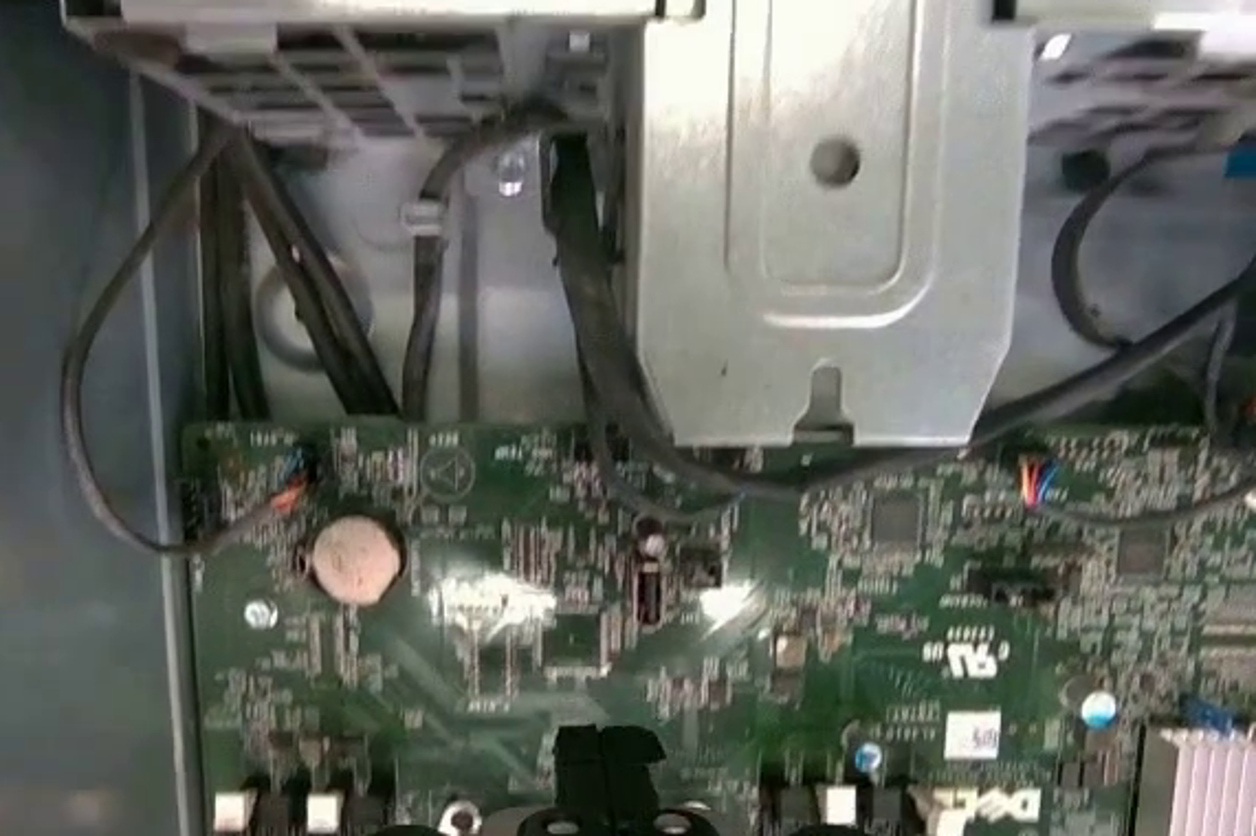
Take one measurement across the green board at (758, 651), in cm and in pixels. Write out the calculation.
Real span ≈ 23.6 cm
Opposite edges: (195, 564), (1177, 716)
Span in the image = √((1177 − 195)² + (716 − 564)²) = 994 px
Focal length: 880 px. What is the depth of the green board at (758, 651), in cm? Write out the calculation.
Distance from the camera = focal length × real span ÷ span in the image = 880 × 23.6 ÷ 994 = 20.9 cm
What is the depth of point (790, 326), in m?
0.111
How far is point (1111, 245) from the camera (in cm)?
20.5
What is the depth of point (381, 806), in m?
0.206
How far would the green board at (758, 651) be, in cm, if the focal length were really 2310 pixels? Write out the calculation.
Distance from the camera = focal length × real span ÷ span in the image = 2310 × 23.6 ÷ 994 = 54.8 cm
